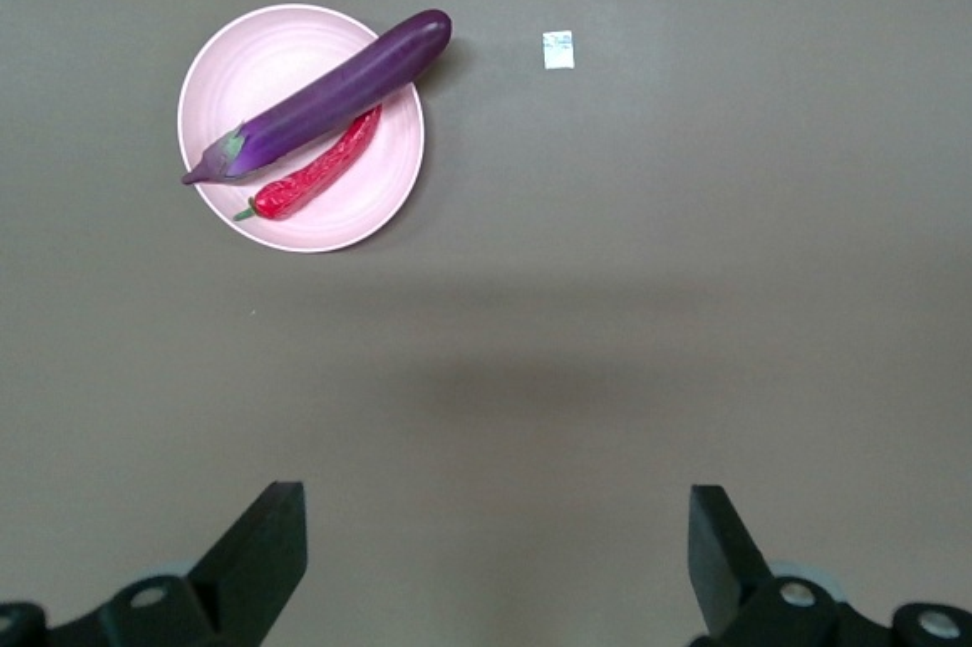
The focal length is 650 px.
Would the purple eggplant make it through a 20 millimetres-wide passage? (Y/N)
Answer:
N
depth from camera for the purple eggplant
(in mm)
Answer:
around 479 millimetres
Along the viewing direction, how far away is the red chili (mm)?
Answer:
around 533 millimetres
